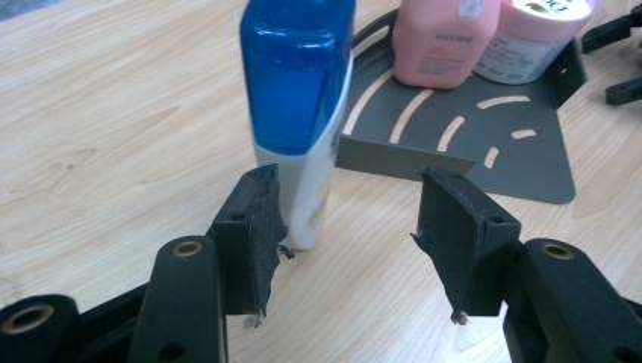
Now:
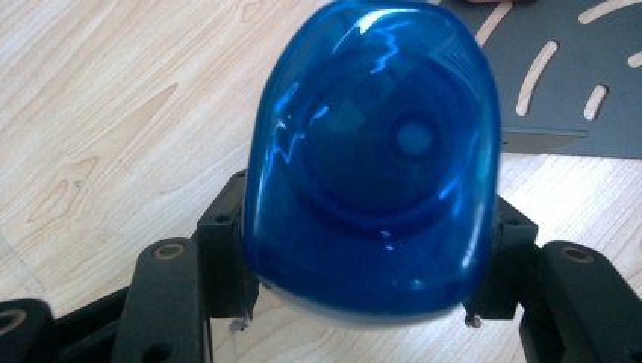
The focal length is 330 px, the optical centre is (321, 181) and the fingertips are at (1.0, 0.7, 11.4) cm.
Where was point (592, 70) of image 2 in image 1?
[489, 137]
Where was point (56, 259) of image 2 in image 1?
[26, 226]
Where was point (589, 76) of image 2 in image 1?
[487, 140]
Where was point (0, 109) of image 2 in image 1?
[24, 105]
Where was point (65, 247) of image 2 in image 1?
[39, 216]
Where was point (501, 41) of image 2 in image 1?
[425, 111]
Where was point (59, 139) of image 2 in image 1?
[67, 132]
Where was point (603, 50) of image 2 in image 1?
[495, 126]
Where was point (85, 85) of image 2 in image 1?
[103, 98]
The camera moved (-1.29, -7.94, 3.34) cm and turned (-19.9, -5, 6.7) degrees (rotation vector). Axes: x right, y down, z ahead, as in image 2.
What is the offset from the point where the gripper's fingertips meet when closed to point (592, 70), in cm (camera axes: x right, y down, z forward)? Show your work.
In image 1: (489, 137)
Lens distortion: small
Corrected for the turn = (489, 137) rotated by (19.9, 5, -6.7) degrees = (538, -23)
Parallax in y = -23 - 70 = -93 px
Pixels from centre = -23 - 181 = -204 px
Depth = (focal length * move down - pixels from centre * move ahead) / parallax = (330 * (-7.94) - (-204) * 3.34) / (-93) = (-2620.2 - (-681.36)) / (-93) = -1938.84 / (-93) = 20.8 cm
Right of the camera: about 17.3 cm
Down from the camera: about -7.2 cm
From the fingertips = (right, down, depth) - fingertips = (17.3, -7.2, 20.8) - (1.0, 0.7, 11.4) = (16.3, -7.9, 9.4) cm
Between the fingers? no
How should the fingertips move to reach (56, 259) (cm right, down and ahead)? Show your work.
In image 1: (26, 226)
Lens distortion: small
Corrected for the turn = (26, 226) rotated by (19.9, 5, -6.7) degrees = (75, 142)
Parallax in y = 142 - 259 = -117 px
Pixels from centre = 142 - 181 = -39 px
Depth = (focal length * move down - pixels from centre * move ahead) / parallax = (330 * (-7.94) - (-39) * 3.34) / (-117) = (-2620.2 - (-130.26)) / (-117) = -2489.94 / (-117) = 21.3 cm
Right of the camera: about -17.3 cm
Down from the camera: about 5.1 cm
From the fingertips = (right, down, depth) - fingertips = (-17.3, 5.1, 21.3) - (1.0, 0.7, 11.4) = (-18.3, 4.4, 9.9) cm
Between the fingers? no
